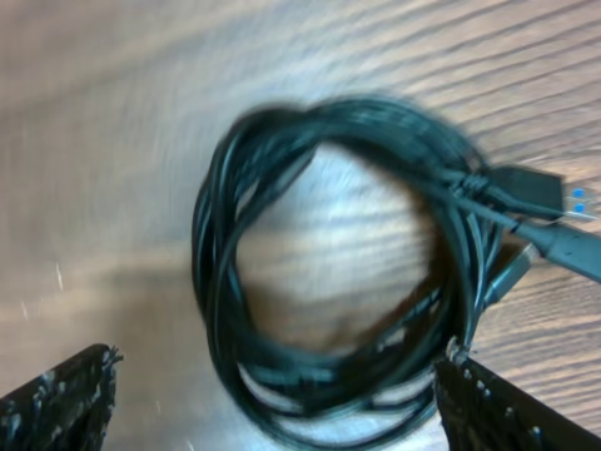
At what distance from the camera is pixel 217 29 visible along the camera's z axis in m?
0.162

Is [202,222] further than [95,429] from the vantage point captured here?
Yes

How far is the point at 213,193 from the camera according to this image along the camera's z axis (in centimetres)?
15.7

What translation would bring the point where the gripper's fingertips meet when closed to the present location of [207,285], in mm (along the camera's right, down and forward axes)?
(-32, -10, 65)

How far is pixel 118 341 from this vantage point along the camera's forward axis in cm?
16.2

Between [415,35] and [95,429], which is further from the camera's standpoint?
[415,35]

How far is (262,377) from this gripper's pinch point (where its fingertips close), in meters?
0.075

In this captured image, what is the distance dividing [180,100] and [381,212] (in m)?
0.093

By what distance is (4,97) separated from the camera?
156 mm

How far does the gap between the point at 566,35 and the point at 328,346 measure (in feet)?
0.541

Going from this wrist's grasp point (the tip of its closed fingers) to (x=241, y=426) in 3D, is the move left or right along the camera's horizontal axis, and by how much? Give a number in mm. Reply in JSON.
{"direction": "left", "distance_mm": 20}

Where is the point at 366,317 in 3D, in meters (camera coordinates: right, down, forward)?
(0.027, 0.038, 0.171)

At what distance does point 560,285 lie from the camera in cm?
17.8

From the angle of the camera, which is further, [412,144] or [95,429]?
[412,144]

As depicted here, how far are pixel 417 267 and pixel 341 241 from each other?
34mm

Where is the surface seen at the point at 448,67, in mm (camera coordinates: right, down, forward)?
(62, -66, 171)

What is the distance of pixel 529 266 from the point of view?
173mm

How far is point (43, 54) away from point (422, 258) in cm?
17.5

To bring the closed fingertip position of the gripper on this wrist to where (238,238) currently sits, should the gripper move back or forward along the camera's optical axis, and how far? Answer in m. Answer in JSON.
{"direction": "forward", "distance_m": 0.064}

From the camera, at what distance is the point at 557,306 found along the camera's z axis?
0.585ft

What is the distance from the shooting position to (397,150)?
0.162 m

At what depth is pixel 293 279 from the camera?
0.550 ft

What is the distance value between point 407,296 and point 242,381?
7.6 cm

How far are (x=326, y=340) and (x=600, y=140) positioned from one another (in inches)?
5.69

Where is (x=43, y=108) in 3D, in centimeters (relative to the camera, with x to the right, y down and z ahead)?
(-10.3, -4.7, 15.7)
